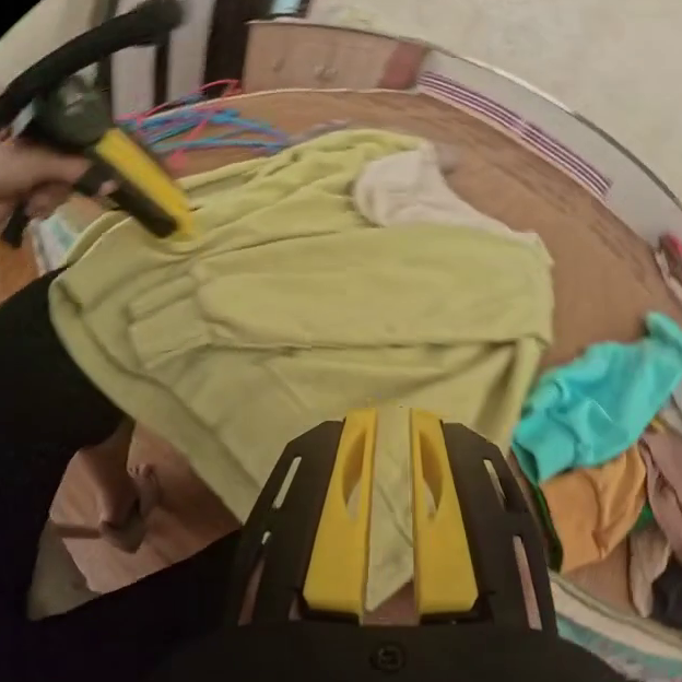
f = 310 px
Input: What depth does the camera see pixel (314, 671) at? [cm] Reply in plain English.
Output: The range from the camera to pixel (314, 671) is 3.1 centimeters.
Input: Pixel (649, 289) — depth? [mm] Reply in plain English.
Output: The distance between the lens and pixel (649, 289) is 847 millimeters.
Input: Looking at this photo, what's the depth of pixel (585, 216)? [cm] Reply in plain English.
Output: Measured from the camera, pixel (585, 216) is 103.0 centimeters away.
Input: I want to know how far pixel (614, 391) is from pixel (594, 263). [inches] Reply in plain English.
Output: The segment joining pixel (614, 391) and pixel (594, 263) has a length of 23.7 inches.
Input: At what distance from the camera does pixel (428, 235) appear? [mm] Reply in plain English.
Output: From where the picture was taken, pixel (428, 235) is about 423 millimeters away.
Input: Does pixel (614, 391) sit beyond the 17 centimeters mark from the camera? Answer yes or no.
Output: yes
